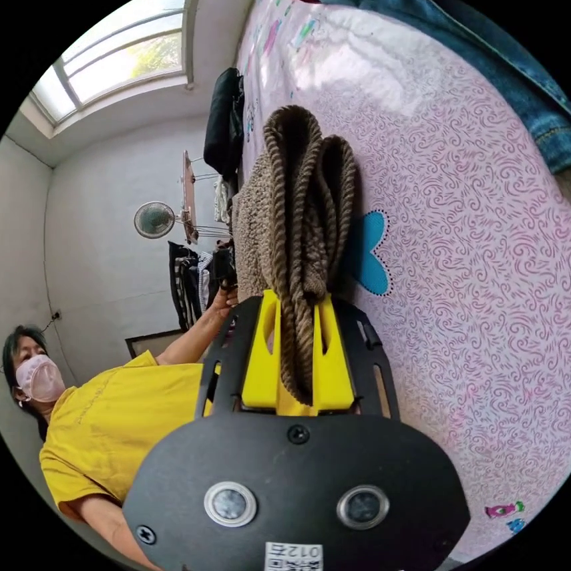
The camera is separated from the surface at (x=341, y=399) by 0.059 metres.
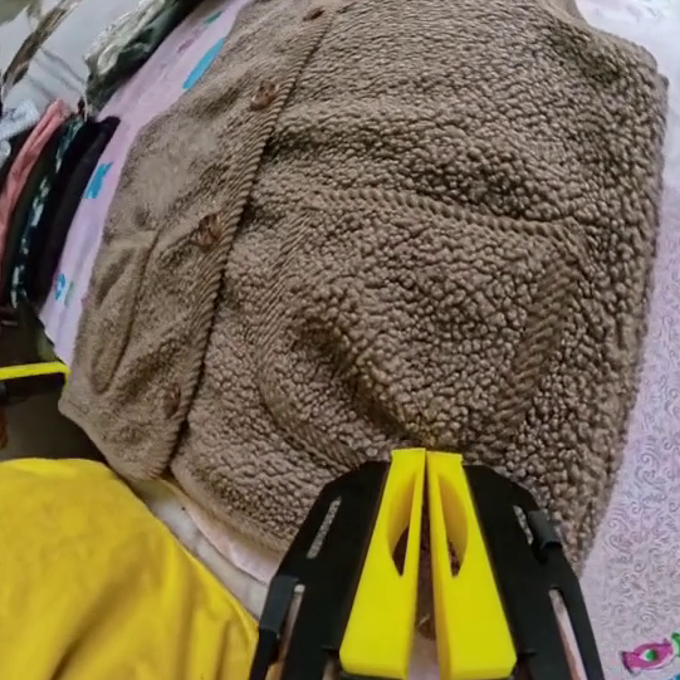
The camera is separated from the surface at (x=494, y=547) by 0.066 metres.
